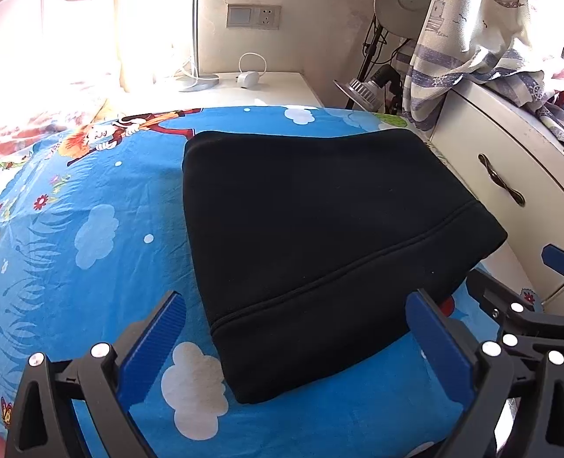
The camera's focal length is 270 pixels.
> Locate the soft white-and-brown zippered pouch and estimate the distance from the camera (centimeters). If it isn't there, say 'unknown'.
unknown
